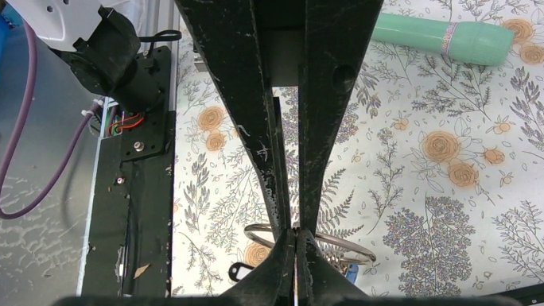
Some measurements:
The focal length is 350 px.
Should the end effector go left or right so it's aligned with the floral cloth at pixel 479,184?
right
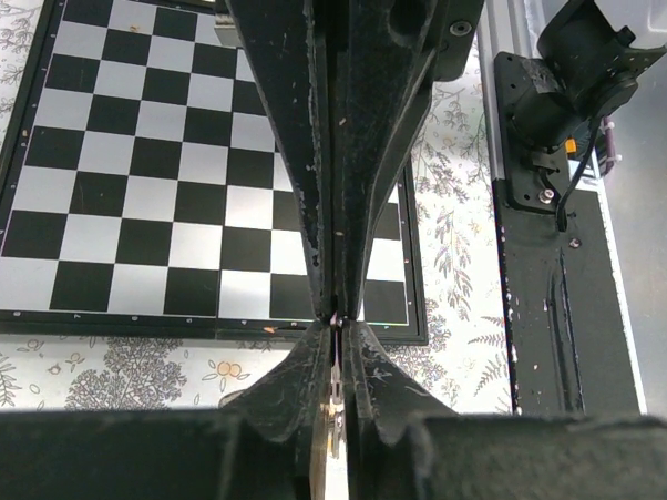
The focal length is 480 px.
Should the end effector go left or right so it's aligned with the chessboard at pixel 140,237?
left
